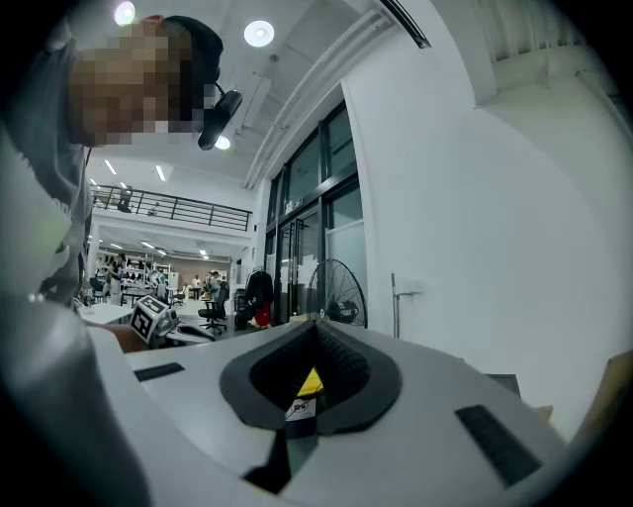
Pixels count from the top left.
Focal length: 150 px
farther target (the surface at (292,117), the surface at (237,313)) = The surface at (237,313)
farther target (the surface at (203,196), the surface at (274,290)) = The surface at (203,196)
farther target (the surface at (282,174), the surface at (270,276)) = The surface at (282,174)
